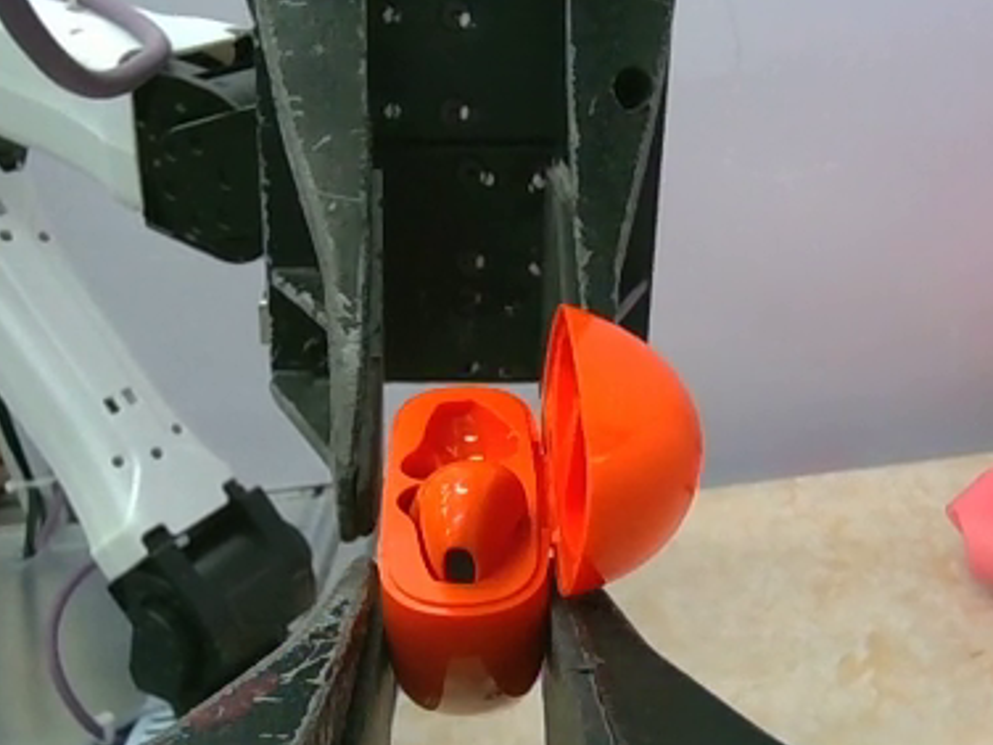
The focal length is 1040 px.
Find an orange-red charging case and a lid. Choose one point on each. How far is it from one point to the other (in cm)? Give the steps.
Orange-red charging case: at (500, 495), depth ≈ 11.9 cm
Lid: at (624, 437), depth ≈ 11.7 cm
Gap across the image ≈ 1.5 cm
Depth gap = 11.9 - 11.7 = 0.2 cm
Total distance = √(gap across the image² + depth gap²) = √(1.5² + 0.2²) = 1.5 cm
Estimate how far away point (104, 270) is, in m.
0.770
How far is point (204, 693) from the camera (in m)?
0.493
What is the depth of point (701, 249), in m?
0.741
